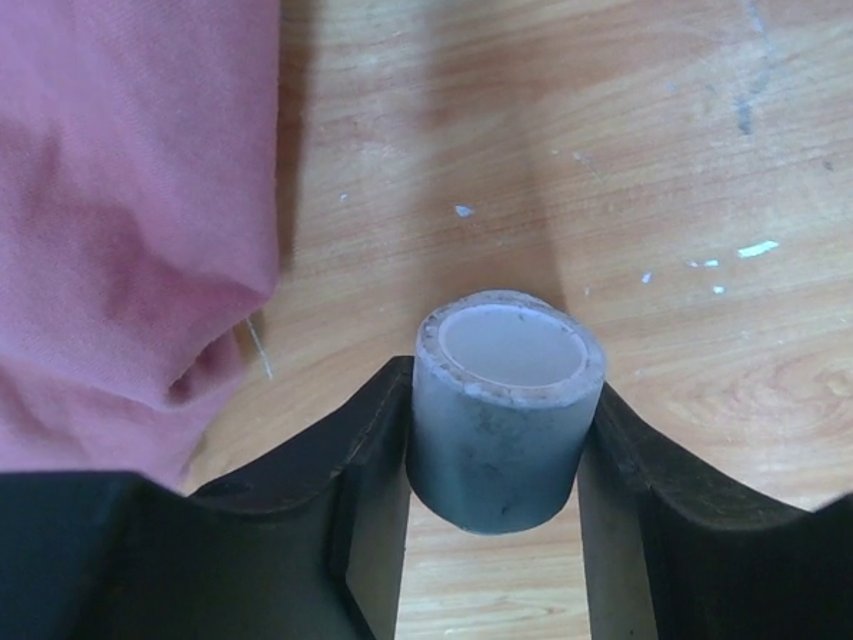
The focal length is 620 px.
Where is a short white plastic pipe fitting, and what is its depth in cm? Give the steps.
Pixel: (506, 447)
Edge pixels: (412, 402), (591, 423)
Span in the image = sqrt((591 - 412)**2 + (423 - 402)**2) = 180 px
Real span ~ 3.3 cm
Depth = focal length * real span / span in the image = 620 * 3.3 / 180 = 11.4 cm
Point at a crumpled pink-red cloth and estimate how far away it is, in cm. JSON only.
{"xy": [56, 169], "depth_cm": 12.2}
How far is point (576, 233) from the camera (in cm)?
14.6
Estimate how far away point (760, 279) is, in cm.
14.9
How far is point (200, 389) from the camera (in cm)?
14.4
